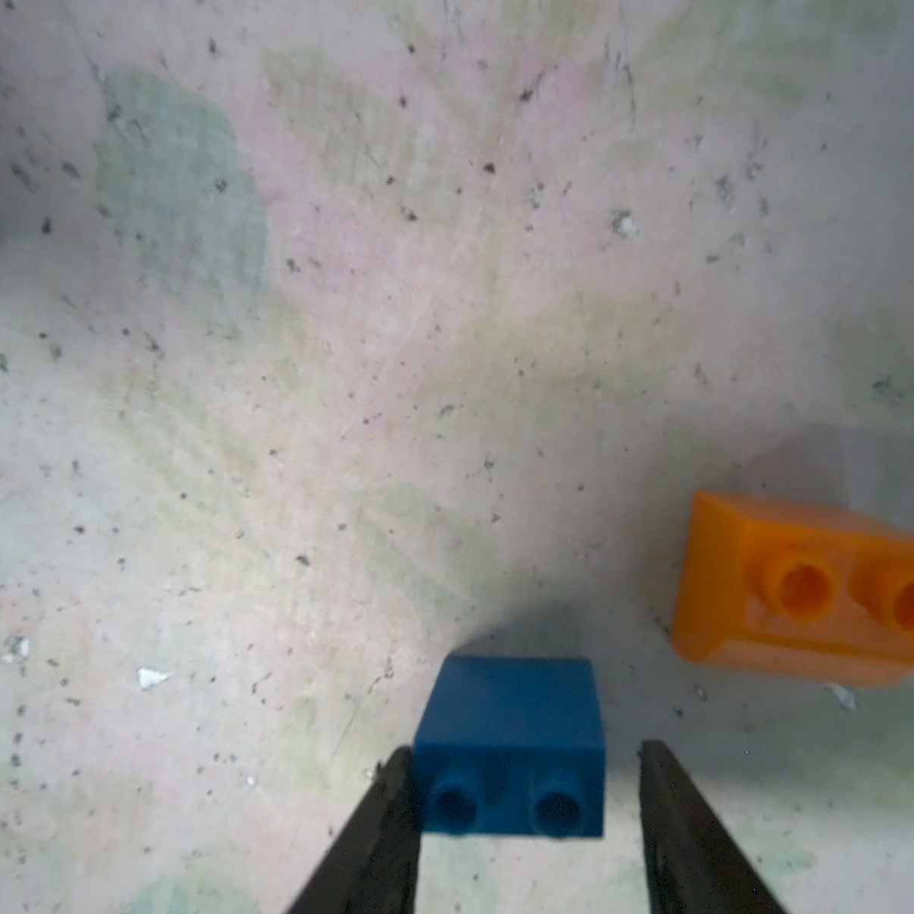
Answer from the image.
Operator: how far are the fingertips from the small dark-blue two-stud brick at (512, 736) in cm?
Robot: Straight-line range from the fingertips to the small dark-blue two-stud brick at (512, 736): 1.7 cm.
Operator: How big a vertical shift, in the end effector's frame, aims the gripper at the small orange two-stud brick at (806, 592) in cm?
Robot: The up/down offset of the small orange two-stud brick at (806, 592) from the tool axis, in the gripper's frame, is 3.9 cm up.
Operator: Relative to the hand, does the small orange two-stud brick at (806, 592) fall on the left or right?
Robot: Horizontally, the small orange two-stud brick at (806, 592) is offset from the gripper to the right.
